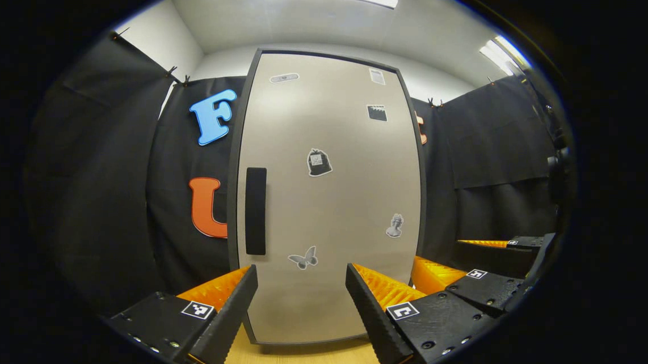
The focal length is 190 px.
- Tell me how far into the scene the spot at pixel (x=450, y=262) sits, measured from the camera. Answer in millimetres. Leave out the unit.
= 823
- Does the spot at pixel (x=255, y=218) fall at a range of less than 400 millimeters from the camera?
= Yes
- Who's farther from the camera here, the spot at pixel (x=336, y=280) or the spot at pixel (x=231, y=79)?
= spot at pixel (x=231, y=79)
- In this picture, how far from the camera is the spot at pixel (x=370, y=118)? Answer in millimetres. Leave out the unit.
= 342
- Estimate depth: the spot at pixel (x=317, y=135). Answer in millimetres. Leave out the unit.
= 309
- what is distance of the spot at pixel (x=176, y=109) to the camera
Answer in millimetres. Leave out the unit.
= 644
